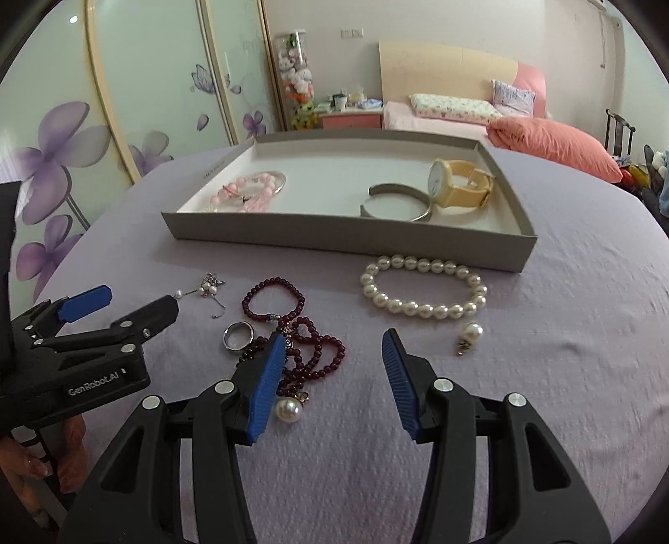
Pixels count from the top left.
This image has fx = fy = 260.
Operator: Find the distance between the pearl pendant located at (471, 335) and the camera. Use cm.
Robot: 12.7 centimeters.
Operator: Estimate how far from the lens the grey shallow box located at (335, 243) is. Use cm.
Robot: 18.5 centimeters.
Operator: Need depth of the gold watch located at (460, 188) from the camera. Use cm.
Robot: 18.9 centimeters.
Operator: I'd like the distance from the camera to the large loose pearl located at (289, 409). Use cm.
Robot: 11.0 centimeters.
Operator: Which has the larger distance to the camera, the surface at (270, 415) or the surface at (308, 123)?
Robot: The surface at (308, 123).
